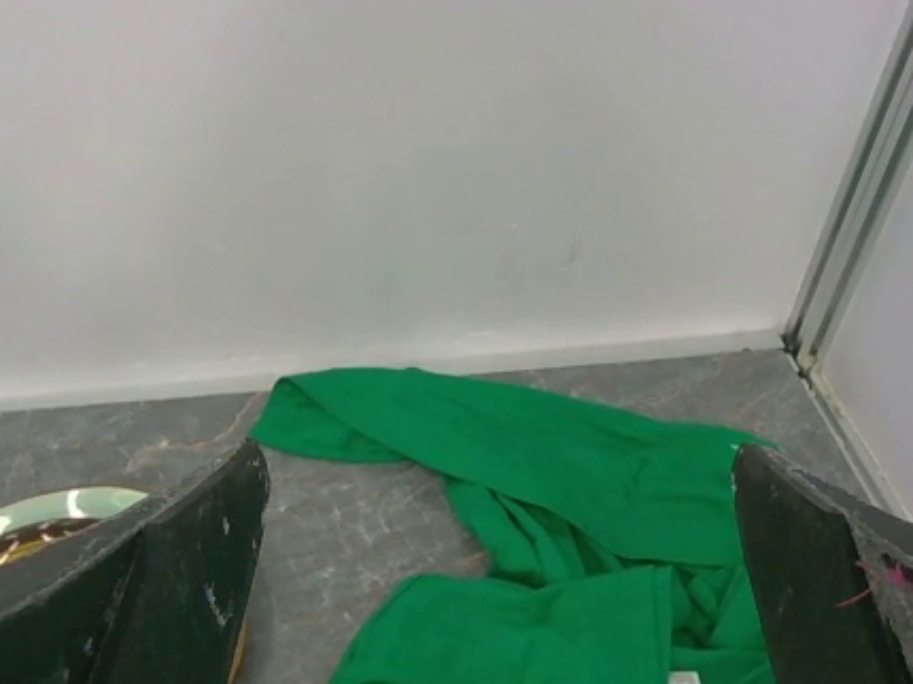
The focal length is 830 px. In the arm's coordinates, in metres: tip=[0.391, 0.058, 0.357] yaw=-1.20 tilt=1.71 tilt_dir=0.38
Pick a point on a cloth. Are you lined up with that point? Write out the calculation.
Cloth: at (540, 659)
Spot straight below the gripper: below the image
Gap right in the image ≈ 0.031 m
Gap up in the image ≈ 0.123 m
Image right, in the arm's axes = (cos(yaw), sin(yaw)) = (cos(-1.20), sin(-1.20)) = (0.362, -0.932)
Image up, in the arm's axes = (-sin(yaw), cos(yaw)) = (0.932, 0.362)
Move = gap right · image right + gap up · image up = 0.031 · (0.362, -0.932) + 0.123 · (0.932, 0.362) = (0.126, 0.016) m
New position = tip + move = (0.391, 0.058) + (0.126, 0.016) = (0.517, 0.074) m
Length of the move = √(0.126² + 0.016²) = 0.127 m
Lined up (within 0.02 m)? 0.127 ≥ 0.02, so no
